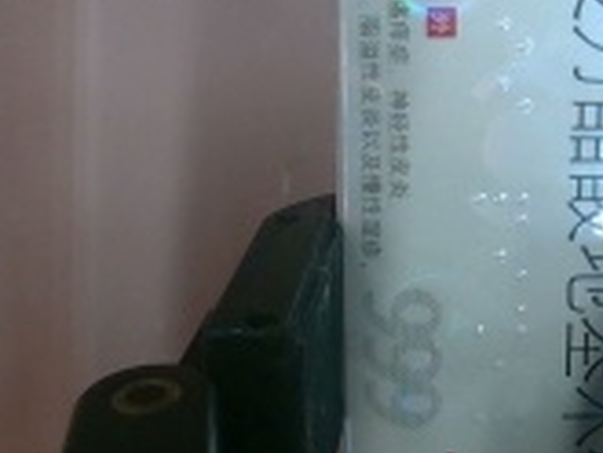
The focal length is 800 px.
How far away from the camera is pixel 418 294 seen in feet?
0.305

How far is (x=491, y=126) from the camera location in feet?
0.296

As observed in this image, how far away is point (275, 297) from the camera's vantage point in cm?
8.0

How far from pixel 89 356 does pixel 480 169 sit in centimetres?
20.8

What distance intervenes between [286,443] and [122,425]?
16 mm

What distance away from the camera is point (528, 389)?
0.092 meters

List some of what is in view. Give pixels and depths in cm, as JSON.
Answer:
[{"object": "long red-and-white carton", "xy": [513, 166], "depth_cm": 9.0}]

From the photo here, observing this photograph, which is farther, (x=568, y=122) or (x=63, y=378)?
(x=63, y=378)

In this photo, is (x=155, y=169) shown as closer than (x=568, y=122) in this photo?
No

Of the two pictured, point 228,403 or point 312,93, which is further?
point 312,93

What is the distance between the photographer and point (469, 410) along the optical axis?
3.66 inches

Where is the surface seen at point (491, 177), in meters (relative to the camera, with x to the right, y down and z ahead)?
(0.022, -0.006, 0.091)

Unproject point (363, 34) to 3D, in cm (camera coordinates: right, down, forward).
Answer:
(0.7, -2.2, 9.2)

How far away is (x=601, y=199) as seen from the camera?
8.9 centimetres

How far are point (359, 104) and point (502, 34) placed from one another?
0.060 feet

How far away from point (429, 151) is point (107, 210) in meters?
0.195

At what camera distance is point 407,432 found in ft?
0.309

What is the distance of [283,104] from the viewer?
0.261 metres
